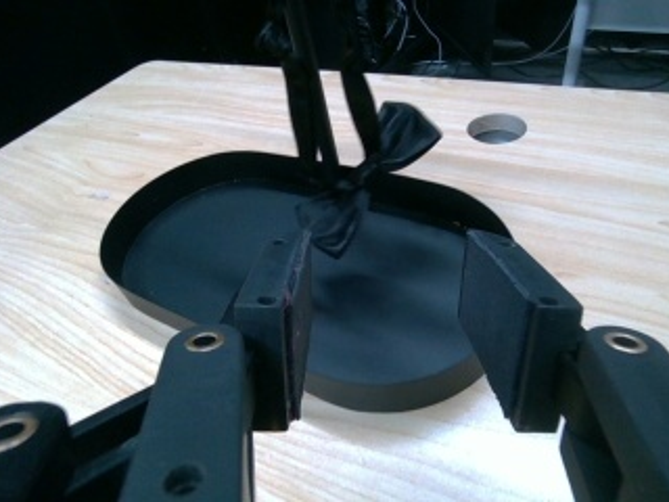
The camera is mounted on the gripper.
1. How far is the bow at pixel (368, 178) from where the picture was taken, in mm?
261 mm
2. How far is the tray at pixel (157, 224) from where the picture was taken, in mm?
380 mm
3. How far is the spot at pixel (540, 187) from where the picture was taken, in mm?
326 mm
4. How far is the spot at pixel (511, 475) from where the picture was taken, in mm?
197 mm
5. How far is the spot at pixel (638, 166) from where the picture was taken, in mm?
321 mm
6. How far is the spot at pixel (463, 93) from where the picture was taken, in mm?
444 mm
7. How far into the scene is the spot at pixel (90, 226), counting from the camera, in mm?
402 mm
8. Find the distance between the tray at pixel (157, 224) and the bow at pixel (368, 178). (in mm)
204 mm
